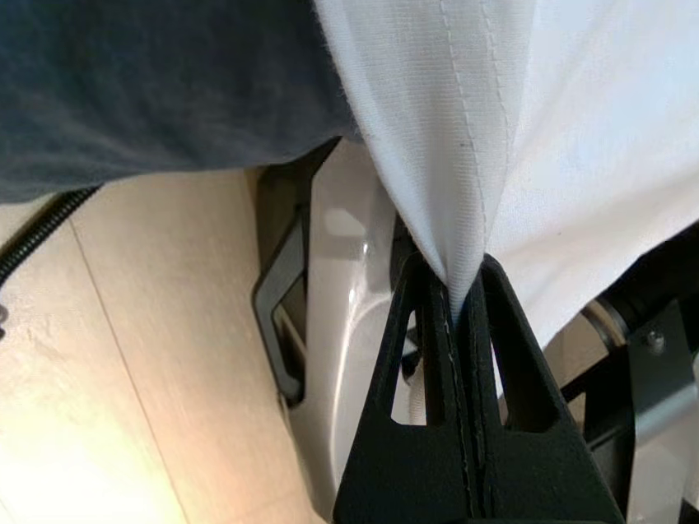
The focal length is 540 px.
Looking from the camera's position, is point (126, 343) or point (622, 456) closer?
point (622, 456)

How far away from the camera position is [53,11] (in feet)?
0.344

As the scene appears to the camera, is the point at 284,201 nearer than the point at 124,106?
No

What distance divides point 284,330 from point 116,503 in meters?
0.492

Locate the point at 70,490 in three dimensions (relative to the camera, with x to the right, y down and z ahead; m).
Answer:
(-0.404, 0.334, 0.808)

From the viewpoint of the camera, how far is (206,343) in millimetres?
810

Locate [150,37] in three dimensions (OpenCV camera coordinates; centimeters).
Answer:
(-4.1, -4.6, 11.7)

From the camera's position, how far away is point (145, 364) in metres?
0.782

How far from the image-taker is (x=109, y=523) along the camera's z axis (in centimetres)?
85.9

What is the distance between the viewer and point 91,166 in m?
0.151

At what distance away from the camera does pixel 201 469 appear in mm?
894

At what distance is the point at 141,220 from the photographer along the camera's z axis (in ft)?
2.298

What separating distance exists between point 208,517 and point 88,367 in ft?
1.252

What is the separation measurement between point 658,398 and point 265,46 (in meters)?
0.259

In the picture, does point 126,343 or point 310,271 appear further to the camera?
point 126,343

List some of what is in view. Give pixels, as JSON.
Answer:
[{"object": "cloth", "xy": [615, 101]}]

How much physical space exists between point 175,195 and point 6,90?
613 mm

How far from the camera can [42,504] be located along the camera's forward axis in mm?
796
